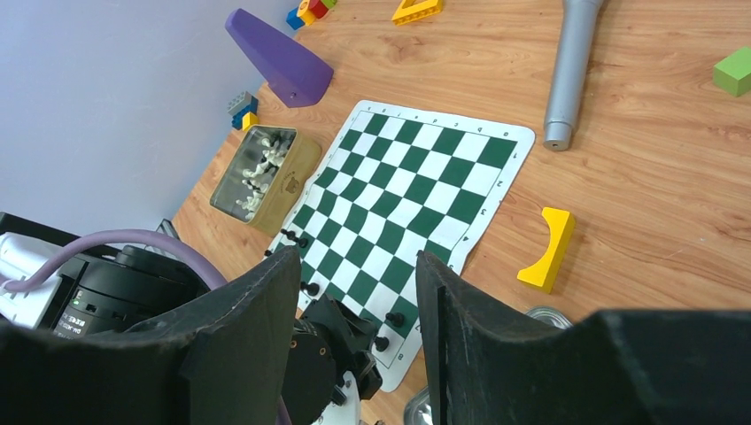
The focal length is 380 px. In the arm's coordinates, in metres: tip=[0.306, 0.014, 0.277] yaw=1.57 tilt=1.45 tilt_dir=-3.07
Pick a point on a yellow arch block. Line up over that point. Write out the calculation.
Yellow arch block: at (538, 274)
Where the gripper would land: (530, 358)
Error right in the picture ≈ 0.028 m
Error up in the picture ≈ 0.064 m
Picture right, in the arm's axes = (cos(yaw), sin(yaw)) = (cos(1.57), sin(1.57)) = (0.001, 1.000)
Picture up, in the arm's axes = (-sin(yaw), cos(yaw)) = (-1.000, 0.001)
Move = error right × picture right + error up × picture up = 0.028 × (0.001, 1.000) + 0.064 × (-1.000, 0.001) = (-0.064, 0.028) m
New position = tip + move = (0.306, 0.014) + (-0.064, 0.028) = (0.242, 0.042) m
Distance to move = √((-0.064)² + 0.028²) = 0.070 m
Lined up before the move (within 0.02 m)? 0.070 ≥ 0.02, so no
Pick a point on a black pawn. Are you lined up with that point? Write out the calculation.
Black pawn: at (395, 318)
Where the gripper would land: (530, 358)
Error right in the picture ≈ -0.135 m
Error up in the picture ≈ 0.056 m
Picture right, in the arm's axes = (cos(yaw), sin(yaw)) = (cos(1.57), sin(1.57)) = (0.001, 1.000)
Picture up, in the arm's axes = (-sin(yaw), cos(yaw)) = (-1.000, 0.001)
Move = error right × picture right + error up × picture up = -0.135 × (0.001, 1.000) + 0.056 × (-1.000, 0.001) = (-0.056, -0.135) m
New position = tip + move = (0.306, 0.014) + (-0.056, -0.135) = (0.250, -0.121) m
Distance to move = √((-0.056)² + (-0.135)²) = 0.146 m
Lined up (within 0.02 m)? 0.146 ≥ 0.02, so no
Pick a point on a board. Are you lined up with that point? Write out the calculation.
Board: at (407, 185)
Where the gripper would land: (530, 358)
Error right in the picture ≈ -0.111 m
Error up in the picture ≈ 0.232 m
Picture right, in the arm's axes = (cos(yaw), sin(yaw)) = (cos(1.57), sin(1.57)) = (0.001, 1.000)
Picture up, in the arm's axes = (-sin(yaw), cos(yaw)) = (-1.000, 0.001)
Move = error right × picture right + error up × picture up = -0.111 × (0.001, 1.000) + 0.232 × (-1.000, 0.001) = (-0.232, -0.111) m
New position = tip + move = (0.306, 0.014) + (-0.232, -0.111) = (0.074, -0.097) m
Distance to move = √((-0.232)² + (-0.111)²) = 0.257 m
Lined up (within 0.02 m)? 0.257 ≥ 0.02, so no
